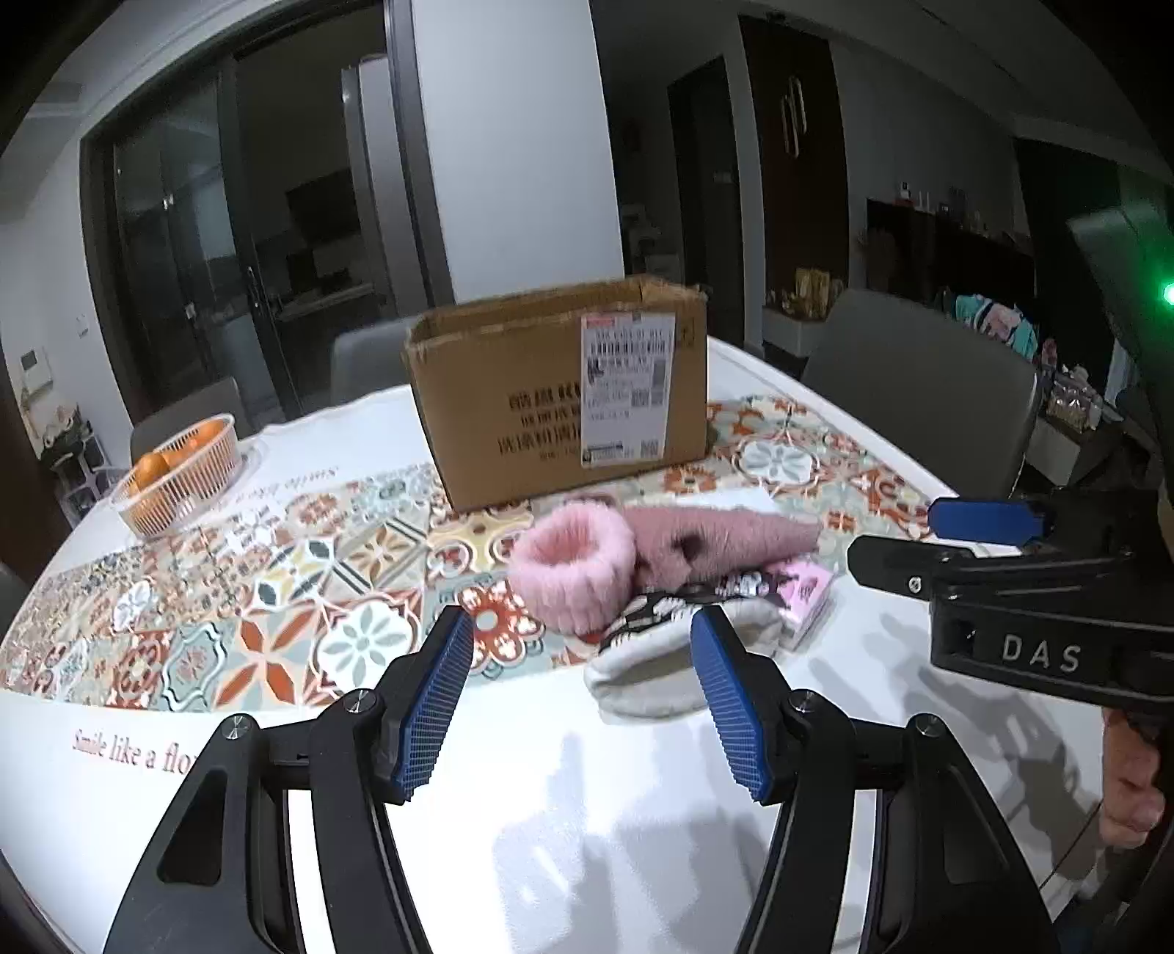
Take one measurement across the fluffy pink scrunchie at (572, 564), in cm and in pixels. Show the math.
Real size ≈ 7.5 cm
Edge pixels: (528, 608), (630, 527)
Size in the image = √((630 - 528)² + (608 - 527)²) = 130 px
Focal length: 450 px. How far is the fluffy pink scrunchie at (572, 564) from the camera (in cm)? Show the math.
Distance = focal length · real size / size in the image = 450 · 7.5 / 130 = 26.0 cm
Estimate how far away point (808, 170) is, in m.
1.838
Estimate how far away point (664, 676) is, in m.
0.212
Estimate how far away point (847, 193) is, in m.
1.933
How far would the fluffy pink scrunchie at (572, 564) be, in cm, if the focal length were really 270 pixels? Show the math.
Distance = focal length · real size / size in the image = 270 · 7.5 / 130 = 15.6 cm
